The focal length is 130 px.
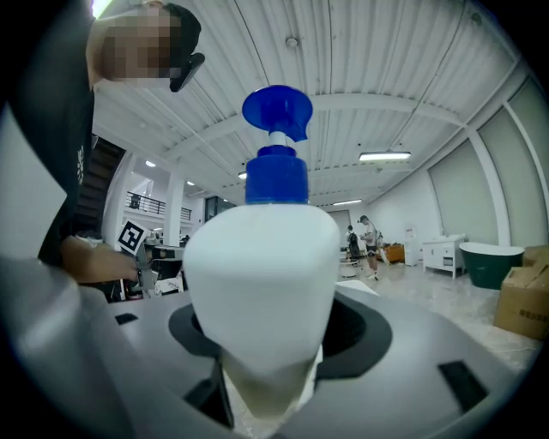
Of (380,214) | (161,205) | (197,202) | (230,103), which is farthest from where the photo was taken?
(197,202)

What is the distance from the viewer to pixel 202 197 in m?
9.069

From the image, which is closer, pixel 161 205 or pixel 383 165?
pixel 383 165

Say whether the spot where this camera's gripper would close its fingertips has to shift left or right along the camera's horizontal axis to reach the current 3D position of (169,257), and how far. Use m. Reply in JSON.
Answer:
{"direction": "left", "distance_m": 0.233}

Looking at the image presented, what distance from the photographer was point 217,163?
2.487 meters

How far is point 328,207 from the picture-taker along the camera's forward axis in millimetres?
5939

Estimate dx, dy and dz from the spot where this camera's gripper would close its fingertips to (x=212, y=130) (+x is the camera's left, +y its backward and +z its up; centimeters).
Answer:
(90.7, -143.2, 134.2)

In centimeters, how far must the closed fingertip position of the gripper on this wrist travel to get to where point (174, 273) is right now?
30.7

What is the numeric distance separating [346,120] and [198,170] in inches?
120.93

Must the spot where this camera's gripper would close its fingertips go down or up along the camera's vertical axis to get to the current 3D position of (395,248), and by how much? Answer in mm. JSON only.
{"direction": "down", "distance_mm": 880}

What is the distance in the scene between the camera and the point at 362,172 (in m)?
2.746

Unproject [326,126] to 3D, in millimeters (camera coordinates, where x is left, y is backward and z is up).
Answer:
(-805, -1723, 1494)

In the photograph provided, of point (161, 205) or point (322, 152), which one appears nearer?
point (322, 152)

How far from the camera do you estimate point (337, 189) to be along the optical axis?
4.326m

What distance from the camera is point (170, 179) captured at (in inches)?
82.33

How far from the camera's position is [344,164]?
2776 mm

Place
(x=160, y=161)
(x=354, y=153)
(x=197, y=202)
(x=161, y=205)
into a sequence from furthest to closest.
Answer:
1. (x=197, y=202)
2. (x=161, y=205)
3. (x=354, y=153)
4. (x=160, y=161)

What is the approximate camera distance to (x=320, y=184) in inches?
154.84

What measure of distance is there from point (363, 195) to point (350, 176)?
164.1 cm

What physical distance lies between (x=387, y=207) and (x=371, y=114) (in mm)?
3960

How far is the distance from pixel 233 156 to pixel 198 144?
77.9 centimetres

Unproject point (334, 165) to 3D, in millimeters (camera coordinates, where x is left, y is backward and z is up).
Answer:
(-1418, -2862, 1320)

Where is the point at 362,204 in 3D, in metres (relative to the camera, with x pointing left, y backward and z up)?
(-4.298, -5.713, 0.775)

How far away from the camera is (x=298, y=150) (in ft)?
7.639

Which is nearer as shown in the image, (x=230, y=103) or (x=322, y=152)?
(x=230, y=103)

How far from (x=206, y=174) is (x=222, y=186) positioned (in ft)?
2.520

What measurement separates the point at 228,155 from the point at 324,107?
6.067 ft
